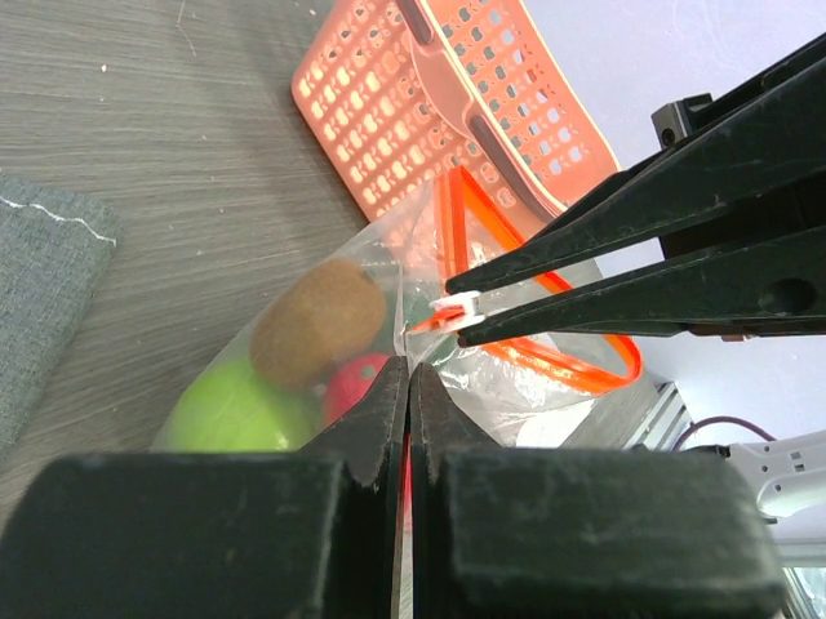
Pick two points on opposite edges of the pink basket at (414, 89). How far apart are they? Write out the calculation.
True size ≈ 23.4 cm
Edges: (341, 174), (546, 50)
Size in pixels = √((546 − 341)² + (174 − 50)²) = 240 px
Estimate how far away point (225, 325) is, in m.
0.34
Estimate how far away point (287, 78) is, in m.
0.48
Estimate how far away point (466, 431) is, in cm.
9.1
